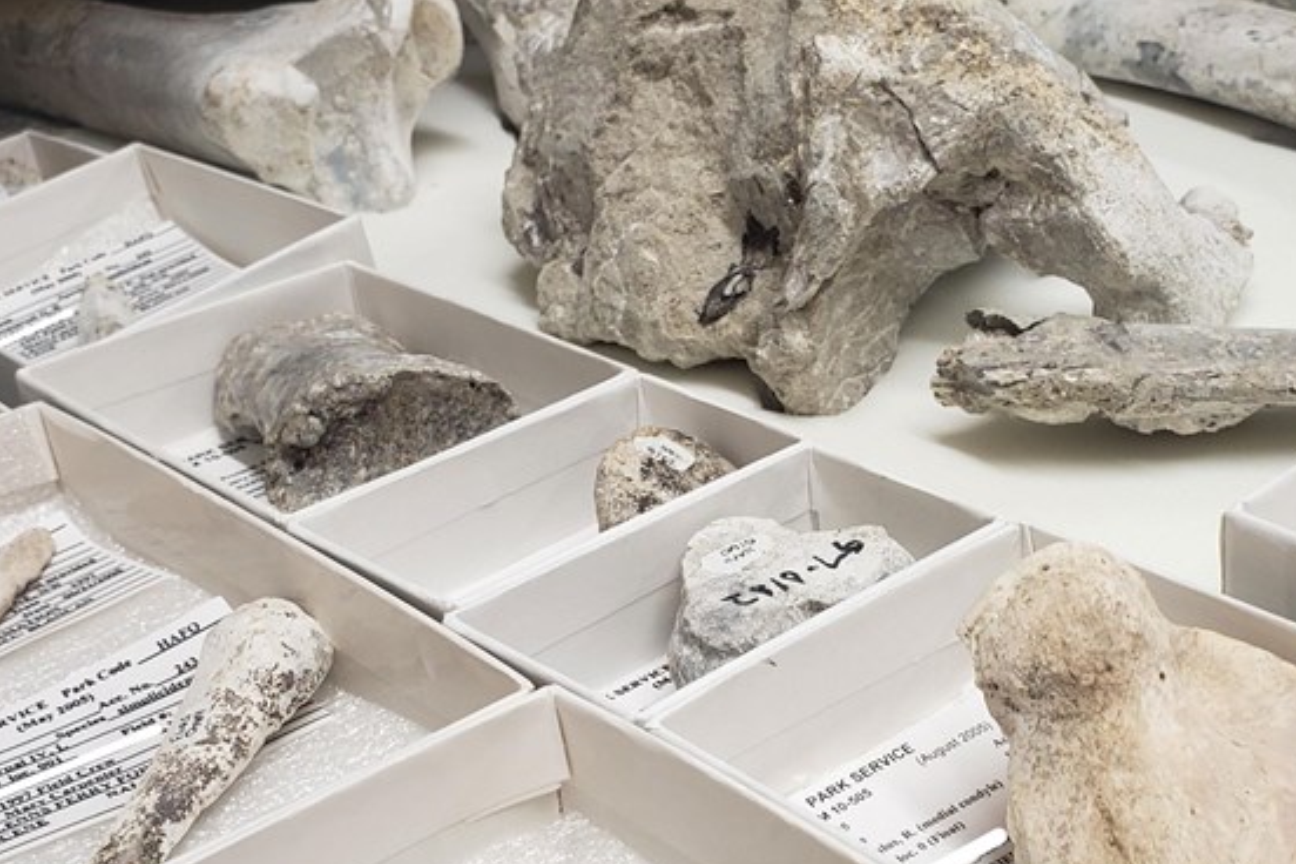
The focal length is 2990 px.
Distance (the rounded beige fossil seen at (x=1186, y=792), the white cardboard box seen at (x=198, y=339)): 30.9 cm.
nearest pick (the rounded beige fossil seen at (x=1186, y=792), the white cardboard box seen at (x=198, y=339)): The rounded beige fossil.
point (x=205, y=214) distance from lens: 79.2 cm.
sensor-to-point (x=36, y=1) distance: 90.7 cm.
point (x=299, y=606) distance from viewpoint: 57.4 cm.
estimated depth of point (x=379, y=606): 54.5 cm.
